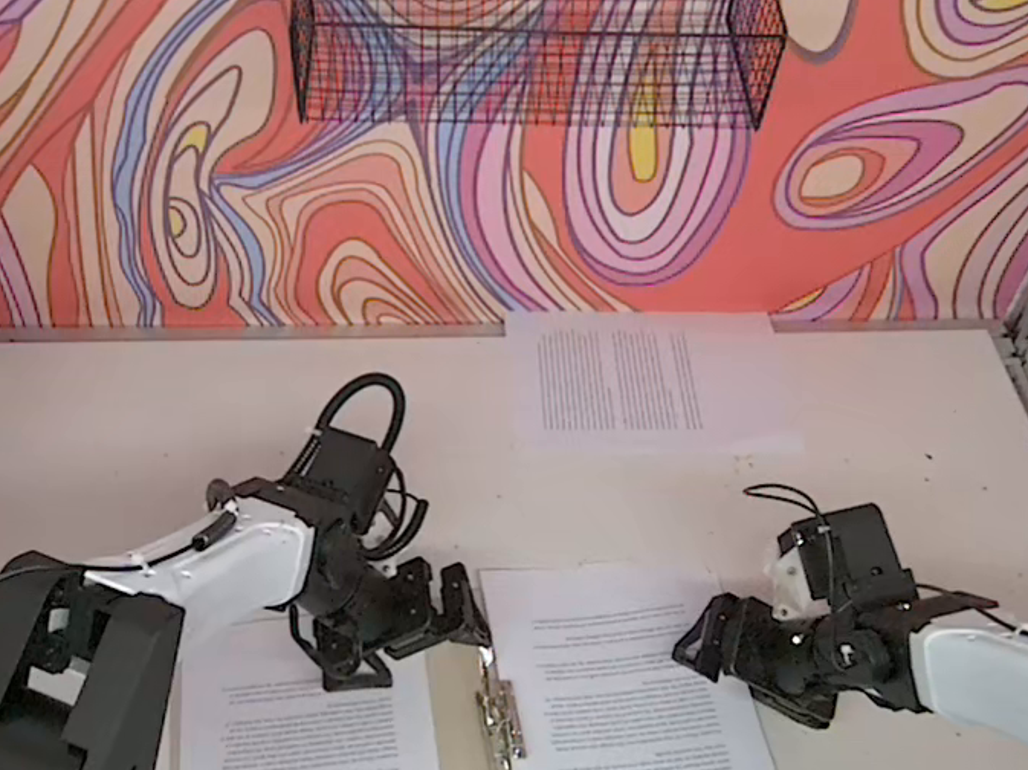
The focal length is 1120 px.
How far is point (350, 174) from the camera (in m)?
1.125
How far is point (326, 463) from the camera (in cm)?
81.9
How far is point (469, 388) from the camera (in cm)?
123.7
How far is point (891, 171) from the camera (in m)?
1.145
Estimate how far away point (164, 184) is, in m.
1.130
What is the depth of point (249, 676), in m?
0.970
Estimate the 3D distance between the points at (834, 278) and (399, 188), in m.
0.496
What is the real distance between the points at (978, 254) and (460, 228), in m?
0.568
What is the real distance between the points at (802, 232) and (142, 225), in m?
0.695
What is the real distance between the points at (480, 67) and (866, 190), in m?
0.425
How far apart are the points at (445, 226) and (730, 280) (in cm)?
32.4
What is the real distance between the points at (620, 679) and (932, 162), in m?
0.616
